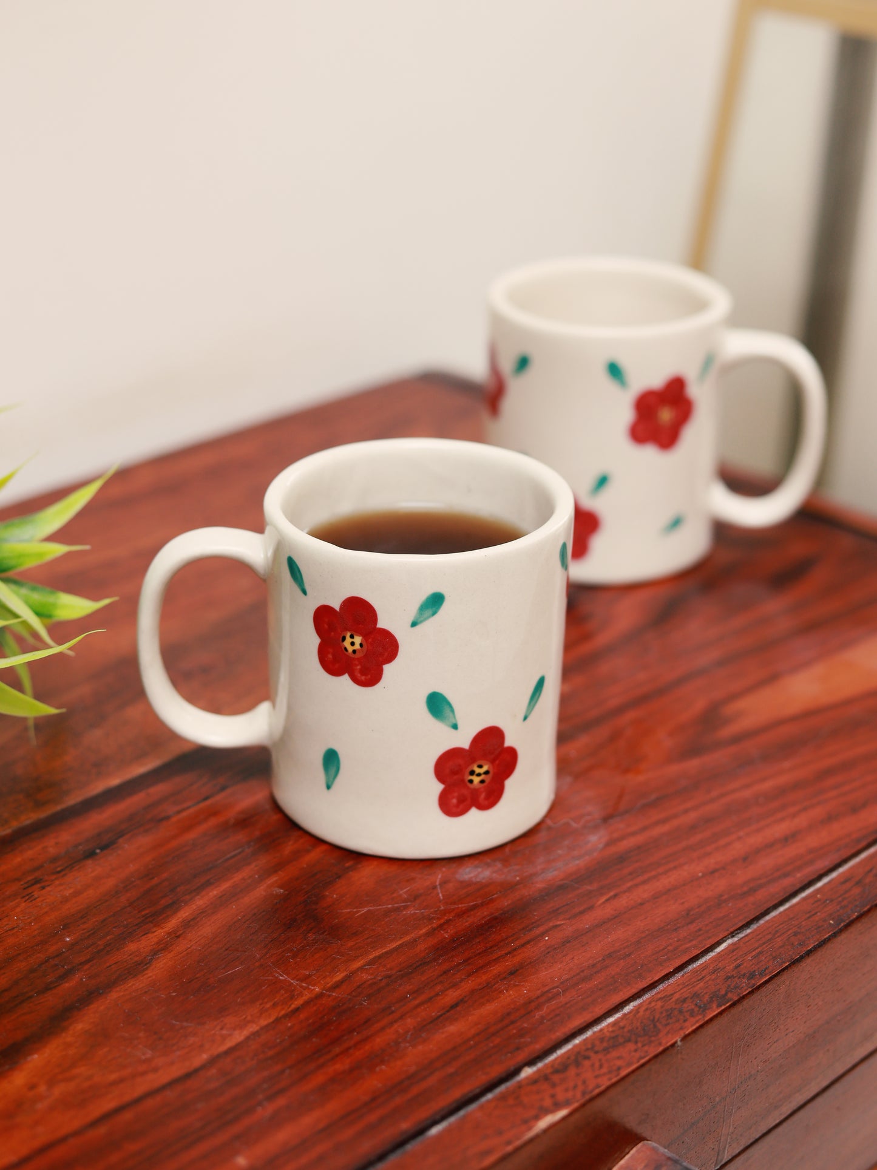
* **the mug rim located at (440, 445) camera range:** 549 mm
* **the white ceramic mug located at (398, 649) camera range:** 490 mm
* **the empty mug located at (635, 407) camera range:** 630 mm
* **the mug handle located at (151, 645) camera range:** 522 mm
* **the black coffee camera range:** 543 mm
